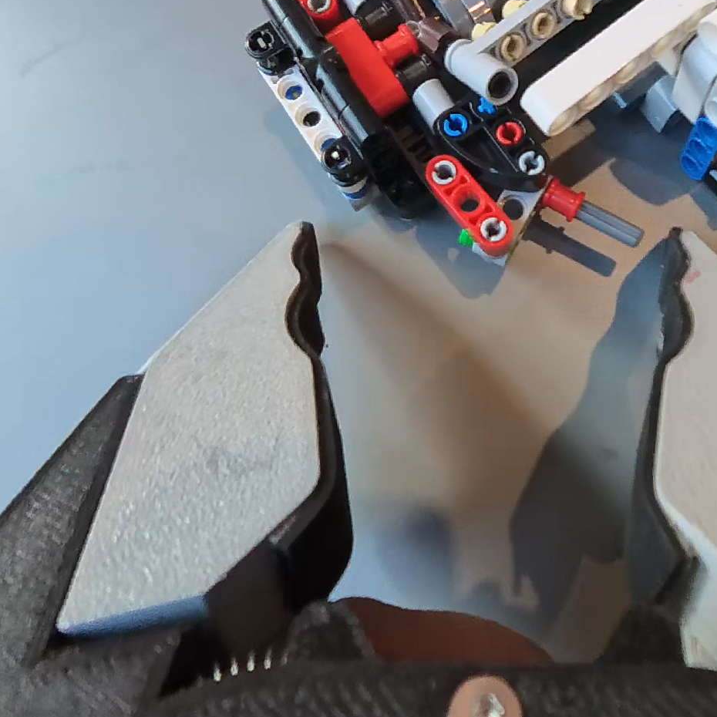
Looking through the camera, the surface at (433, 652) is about 14 cm away.
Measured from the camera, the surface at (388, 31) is 13 cm away.
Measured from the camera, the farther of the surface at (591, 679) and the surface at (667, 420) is the surface at (667, 420).
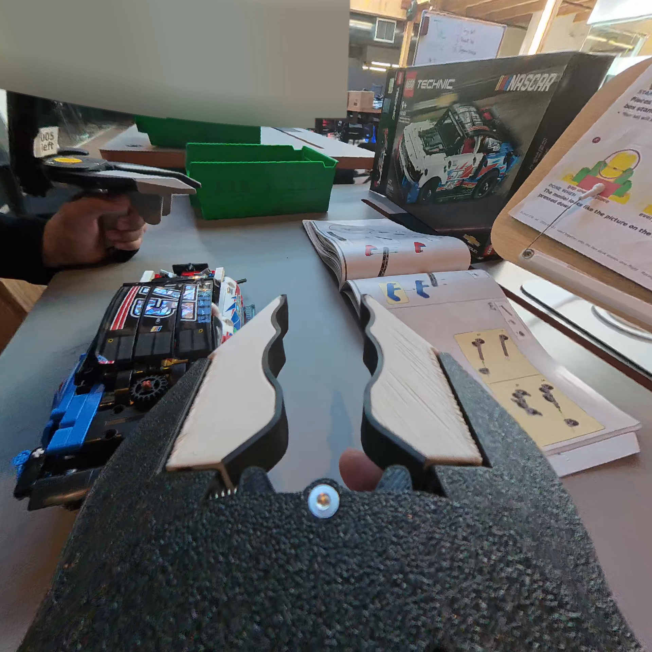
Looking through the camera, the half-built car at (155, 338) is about 19 cm away.
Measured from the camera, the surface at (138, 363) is 19 cm away.
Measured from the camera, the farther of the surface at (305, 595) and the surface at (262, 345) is the surface at (262, 345).
